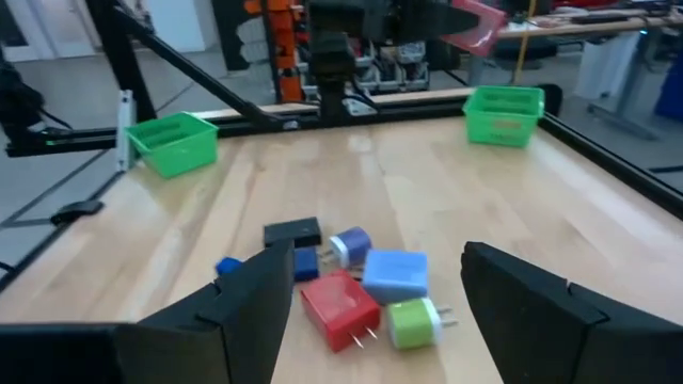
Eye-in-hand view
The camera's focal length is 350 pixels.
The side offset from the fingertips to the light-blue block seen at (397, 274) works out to 0.035 metres right.
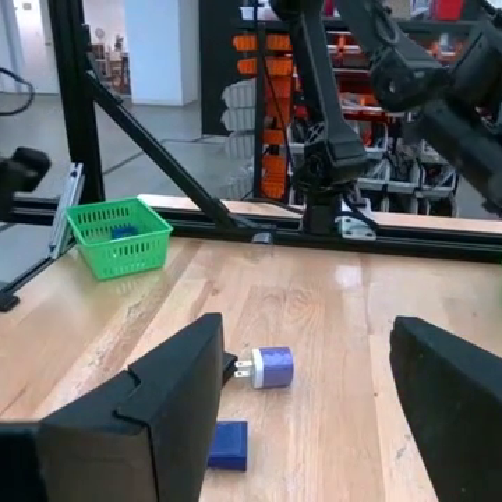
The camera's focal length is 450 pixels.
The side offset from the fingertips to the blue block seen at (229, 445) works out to 0.035 metres left.
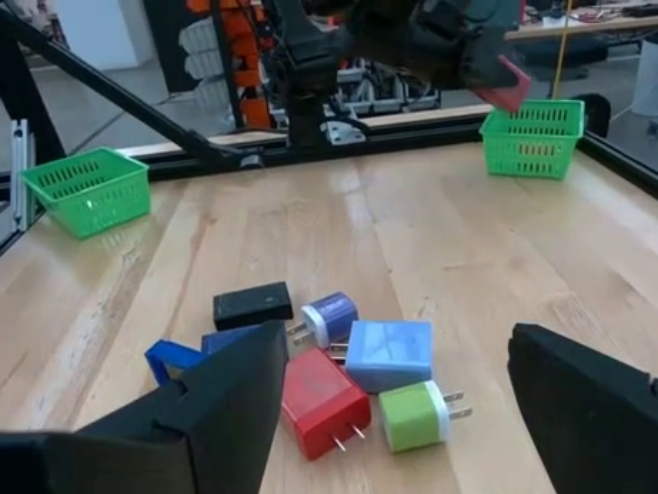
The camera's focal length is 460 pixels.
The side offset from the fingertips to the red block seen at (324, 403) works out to 0.026 metres left.
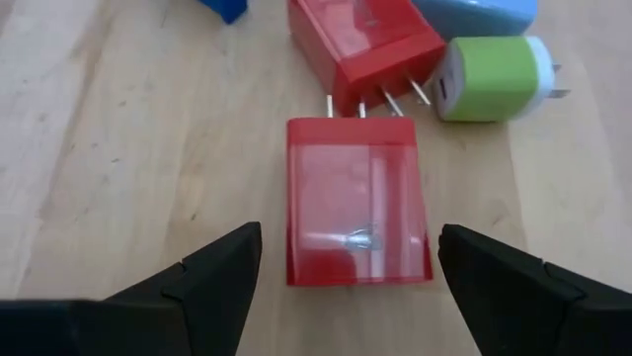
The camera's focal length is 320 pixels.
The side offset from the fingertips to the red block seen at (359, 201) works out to 0.002 metres right.
